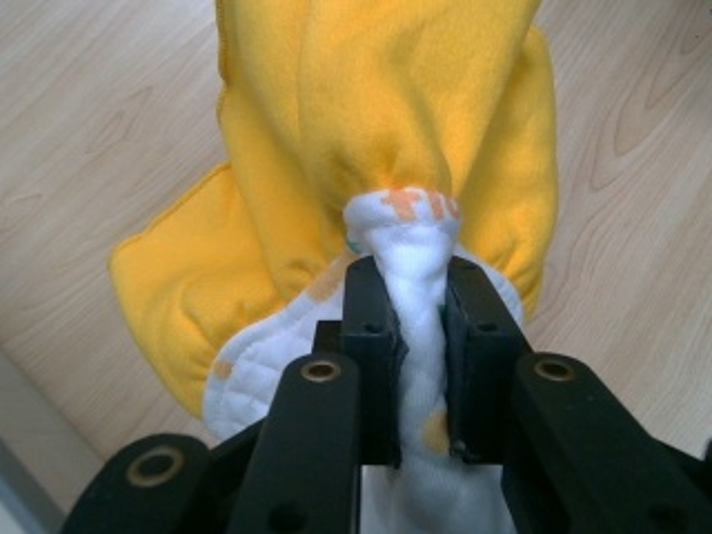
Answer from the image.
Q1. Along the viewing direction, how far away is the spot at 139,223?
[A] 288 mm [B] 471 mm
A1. [A]

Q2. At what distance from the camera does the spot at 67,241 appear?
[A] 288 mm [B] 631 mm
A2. [A]

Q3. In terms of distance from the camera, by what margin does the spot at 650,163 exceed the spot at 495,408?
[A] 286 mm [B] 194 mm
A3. [B]

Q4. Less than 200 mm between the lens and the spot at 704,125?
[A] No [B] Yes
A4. [A]

